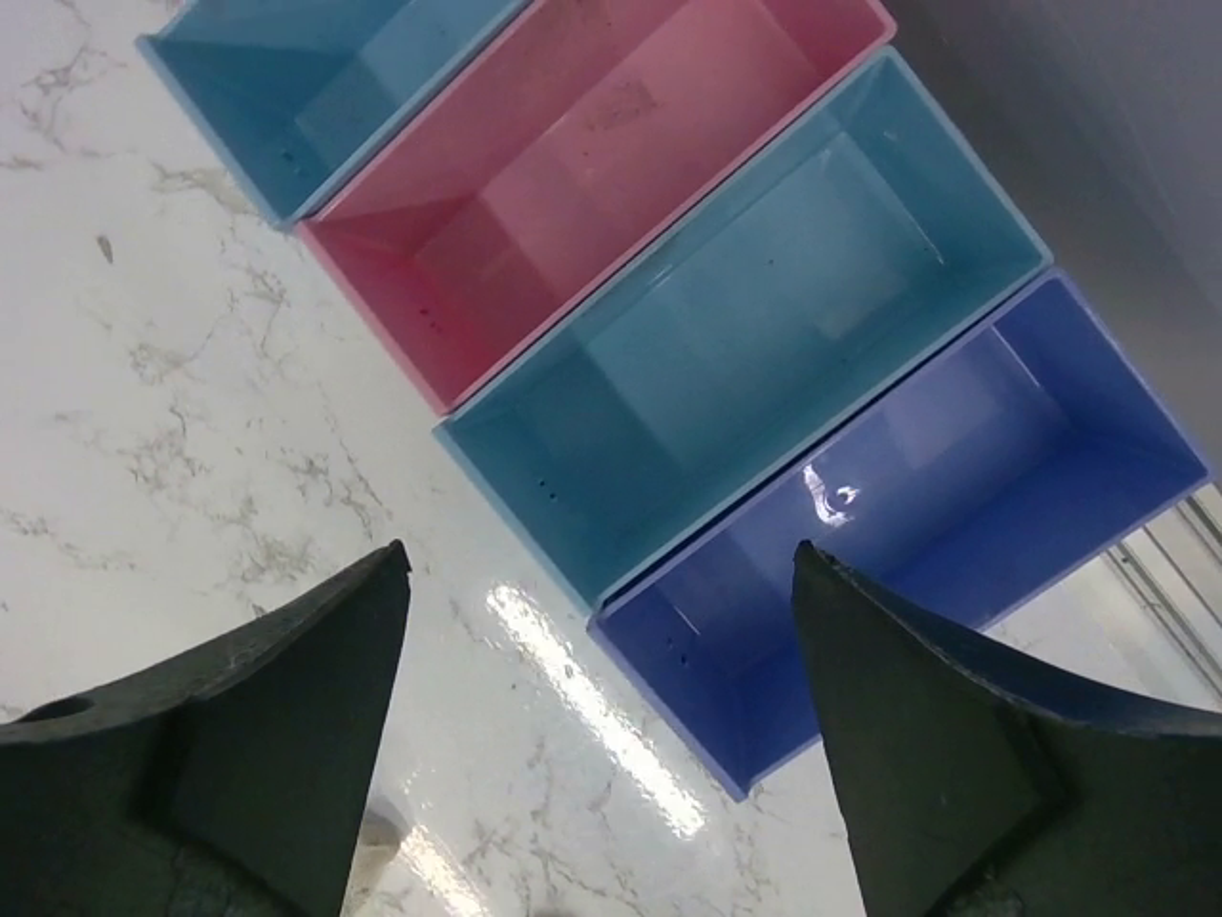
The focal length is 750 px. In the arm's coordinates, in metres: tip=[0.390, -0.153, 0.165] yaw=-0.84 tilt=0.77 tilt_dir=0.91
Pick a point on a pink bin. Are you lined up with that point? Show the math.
Pink bin: at (604, 113)
Where the gripper would land if lowered straight down: (666, 472)
Error right in the picture ≈ -0.022 m
Error up in the picture ≈ 0.135 m
Picture right, in the arm's axes = (cos(yaw), sin(yaw)) = (cos(-0.84), sin(-0.84)) = (0.667, -0.745)
Picture up, in the arm's axes = (-sin(yaw), cos(yaw)) = (0.745, 0.667)
Move = error right × picture right + error up × picture up = -0.022 × (0.667, -0.745) + 0.135 × (0.745, 0.667) = (0.086, 0.106) m
Goal = tip + move = (0.390, -0.153) + (0.086, 0.106) = (0.476, -0.047) m
Length of the move = √(0.086² + 0.106²) = 0.136 m
Lined up (within 0.02 m)? 0.136 ≥ 0.02, so no
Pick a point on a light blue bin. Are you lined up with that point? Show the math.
Light blue bin: at (863, 239)
Where the gripper would land if lowered straight down: (666, 472)
Error right in the picture ≈ 0.072 m
Error up in the picture ≈ 0.086 m
Picture right, in the arm's axes = (cos(yaw), sin(yaw)) = (cos(-0.84), sin(-0.84)) = (0.667, -0.745)
Picture up, in the arm's axes = (-sin(yaw), cos(yaw)) = (0.745, 0.667)
Move = error right × picture right + error up × picture up = 0.072 × (0.667, -0.745) + 0.086 × (0.745, 0.667) = (0.112, 0.004) m
Goal = tip + move = (0.390, -0.153) + (0.112, 0.004) = (0.502, -0.149) m
Length of the move = √(0.112² + 0.004²) = 0.112 m
Lined up (within 0.02 m)? 0.112 ≥ 0.02, so no
